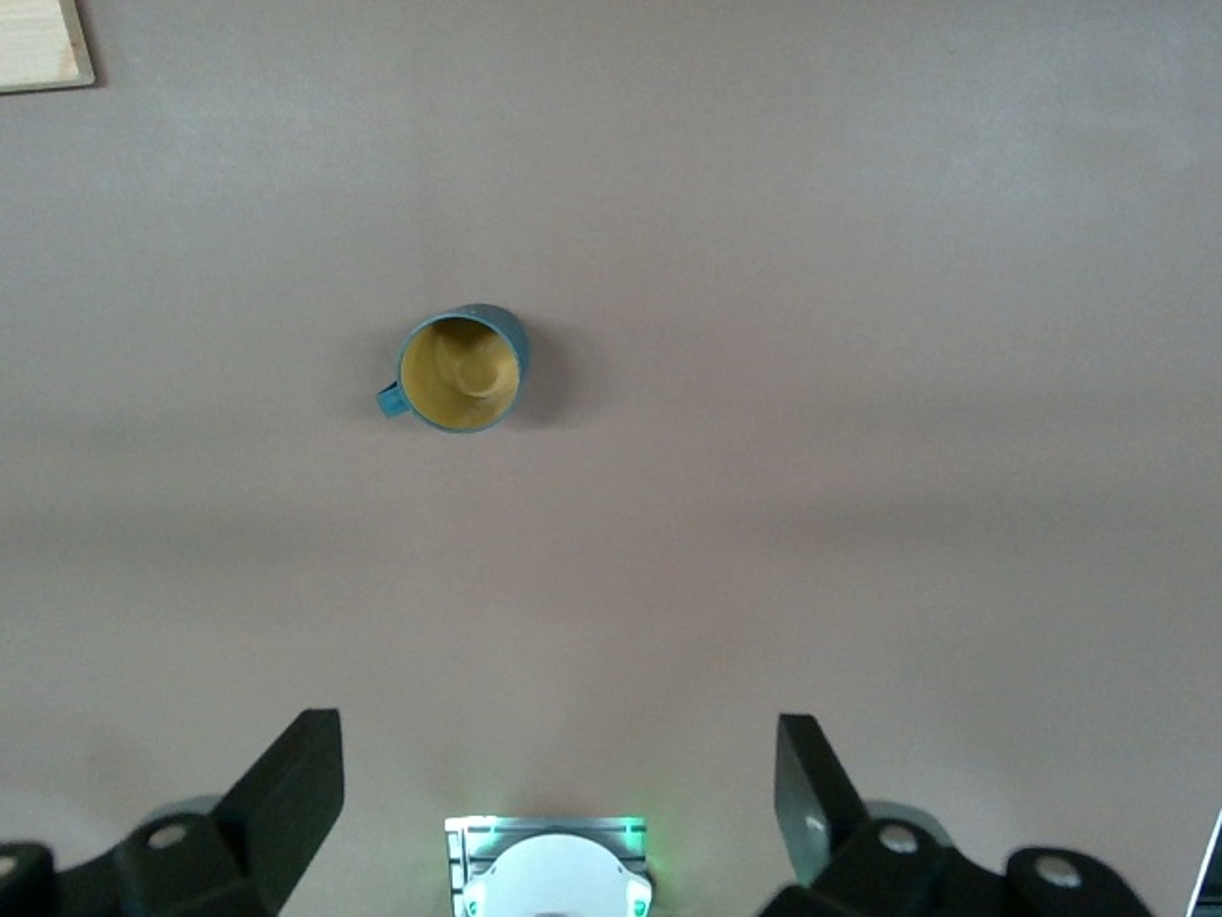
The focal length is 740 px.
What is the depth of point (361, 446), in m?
0.604
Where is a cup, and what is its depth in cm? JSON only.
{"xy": [464, 362], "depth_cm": 58.2}
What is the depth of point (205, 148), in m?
0.532
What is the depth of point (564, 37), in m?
0.513
